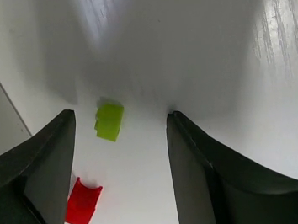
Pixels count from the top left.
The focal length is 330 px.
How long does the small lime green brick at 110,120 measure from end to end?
Approx. 17 mm
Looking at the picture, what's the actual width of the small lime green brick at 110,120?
Approx. 12 mm
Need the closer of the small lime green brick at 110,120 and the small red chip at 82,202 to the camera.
The small lime green brick
